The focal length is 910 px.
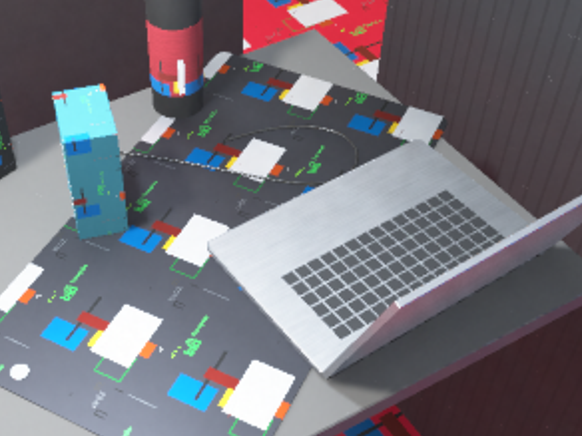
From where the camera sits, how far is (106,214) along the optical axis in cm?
110.8

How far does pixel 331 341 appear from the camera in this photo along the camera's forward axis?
1.022 meters

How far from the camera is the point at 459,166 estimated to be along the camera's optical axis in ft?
4.129

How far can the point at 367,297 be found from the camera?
106.8 cm

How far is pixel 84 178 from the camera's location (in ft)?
3.465

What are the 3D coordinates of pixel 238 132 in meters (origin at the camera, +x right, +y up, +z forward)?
(-0.076, 0.121, 1.285)

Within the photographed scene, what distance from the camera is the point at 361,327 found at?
1038 millimetres

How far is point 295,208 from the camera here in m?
1.167

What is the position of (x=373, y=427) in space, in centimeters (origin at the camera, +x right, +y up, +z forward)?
(18.0, -46.5, 204.7)

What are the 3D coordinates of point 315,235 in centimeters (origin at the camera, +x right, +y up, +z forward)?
(2.9, -2.2, 113.5)

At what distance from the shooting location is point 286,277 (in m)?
1.083

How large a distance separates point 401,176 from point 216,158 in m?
0.249

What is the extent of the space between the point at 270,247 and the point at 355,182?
0.538 ft

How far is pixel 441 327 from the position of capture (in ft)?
3.489
